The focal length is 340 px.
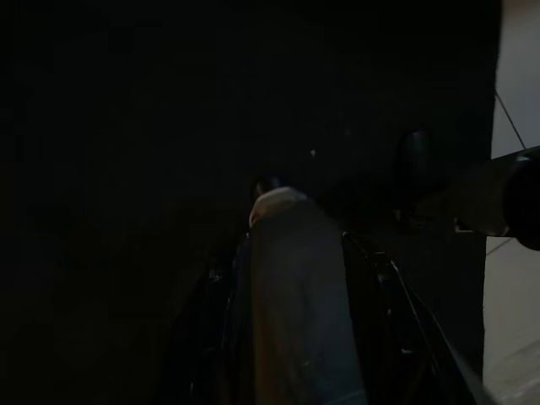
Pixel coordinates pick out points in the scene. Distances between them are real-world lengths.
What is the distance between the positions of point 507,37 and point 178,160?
2.125ft

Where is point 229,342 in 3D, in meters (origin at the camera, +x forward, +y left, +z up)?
(0.070, 0.009, -0.029)

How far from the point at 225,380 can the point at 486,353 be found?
883 millimetres

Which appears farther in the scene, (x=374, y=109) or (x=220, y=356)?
(x=374, y=109)

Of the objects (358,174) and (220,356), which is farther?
(358,174)

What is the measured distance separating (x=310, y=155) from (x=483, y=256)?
410 millimetres

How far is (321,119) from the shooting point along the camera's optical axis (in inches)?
24.49

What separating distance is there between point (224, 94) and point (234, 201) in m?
0.195

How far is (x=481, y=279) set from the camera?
0.689 metres

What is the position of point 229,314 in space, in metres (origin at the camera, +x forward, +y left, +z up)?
(0.075, 0.009, -0.025)

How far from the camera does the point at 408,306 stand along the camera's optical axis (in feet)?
0.249

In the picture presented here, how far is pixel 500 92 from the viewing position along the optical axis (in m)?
0.626

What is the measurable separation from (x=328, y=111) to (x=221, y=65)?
0.213m

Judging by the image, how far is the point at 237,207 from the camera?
63.3 cm

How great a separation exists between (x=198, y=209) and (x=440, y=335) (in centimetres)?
59.0

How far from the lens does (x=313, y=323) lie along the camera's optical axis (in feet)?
0.323

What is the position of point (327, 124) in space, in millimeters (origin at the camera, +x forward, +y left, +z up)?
(626, -105, 148)

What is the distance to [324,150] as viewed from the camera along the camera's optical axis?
63.6 cm

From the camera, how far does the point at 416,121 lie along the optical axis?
0.629 m

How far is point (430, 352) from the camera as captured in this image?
0.066 meters
